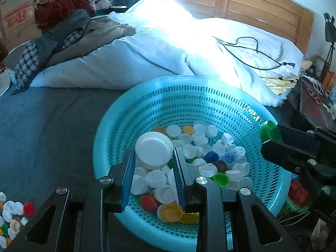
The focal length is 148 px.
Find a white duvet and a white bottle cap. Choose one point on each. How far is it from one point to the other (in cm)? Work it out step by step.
White duvet: at (176, 54), depth ≈ 44.7 cm
White bottle cap: at (153, 151), depth ≈ 11.2 cm
Gap across the image ≈ 23.9 cm
Depth gap = 44.7 - 11.2 = 33.5 cm
Straight-line distance = √(gap across the image² + depth gap²) = √(23.9² + 33.5²) = 41.2 cm
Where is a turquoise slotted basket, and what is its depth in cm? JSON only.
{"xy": [176, 97], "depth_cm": 35.3}
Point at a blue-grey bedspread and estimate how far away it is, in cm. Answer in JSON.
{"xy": [31, 133], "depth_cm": 33.5}
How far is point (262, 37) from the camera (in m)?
0.562
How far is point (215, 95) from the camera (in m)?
0.337
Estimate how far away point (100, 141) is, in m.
0.214
